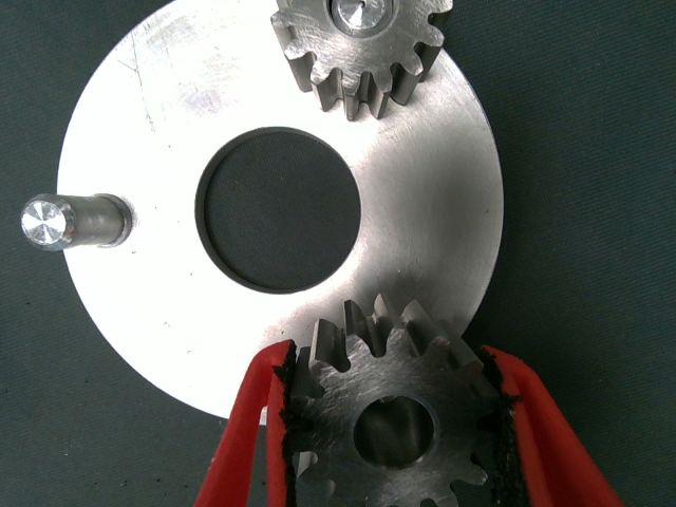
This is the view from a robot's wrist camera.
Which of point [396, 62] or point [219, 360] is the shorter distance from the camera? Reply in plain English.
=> Closer: point [396, 62]
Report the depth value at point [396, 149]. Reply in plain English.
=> I'd say 122mm.
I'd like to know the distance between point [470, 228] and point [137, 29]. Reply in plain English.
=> The distance is about 114mm.
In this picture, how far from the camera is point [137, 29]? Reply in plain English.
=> 119mm from the camera.
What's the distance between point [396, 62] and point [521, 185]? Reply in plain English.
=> 60mm or so.
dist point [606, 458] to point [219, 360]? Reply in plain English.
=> I get 133mm.
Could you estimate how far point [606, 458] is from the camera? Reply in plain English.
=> I'd estimate 137mm.
